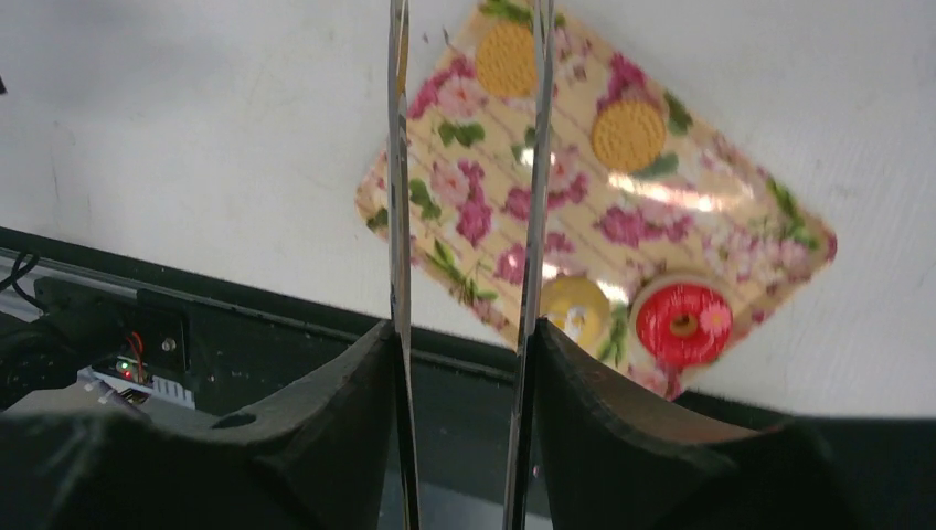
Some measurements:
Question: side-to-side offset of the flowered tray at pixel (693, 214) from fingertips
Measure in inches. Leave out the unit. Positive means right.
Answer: 6.3

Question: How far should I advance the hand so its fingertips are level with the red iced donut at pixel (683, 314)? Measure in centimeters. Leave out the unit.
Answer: 10.4

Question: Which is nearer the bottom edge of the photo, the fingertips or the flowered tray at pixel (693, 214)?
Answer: the fingertips

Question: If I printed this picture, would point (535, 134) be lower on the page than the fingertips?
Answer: no

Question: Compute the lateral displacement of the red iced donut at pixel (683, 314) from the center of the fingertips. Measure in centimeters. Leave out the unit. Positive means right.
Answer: 15.0

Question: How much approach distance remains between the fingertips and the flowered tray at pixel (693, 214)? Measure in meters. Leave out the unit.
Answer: 0.163

